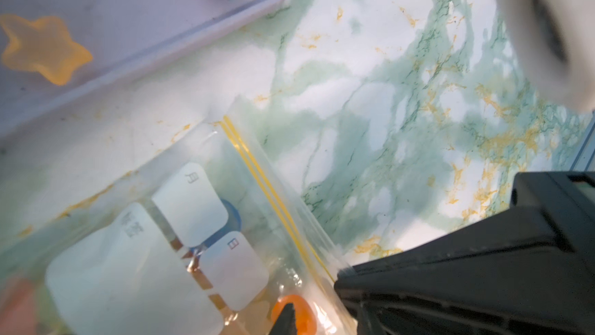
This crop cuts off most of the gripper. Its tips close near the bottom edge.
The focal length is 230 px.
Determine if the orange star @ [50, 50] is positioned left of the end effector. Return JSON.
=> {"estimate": true}
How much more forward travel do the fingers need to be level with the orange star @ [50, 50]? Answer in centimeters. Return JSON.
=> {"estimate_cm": 2.5}
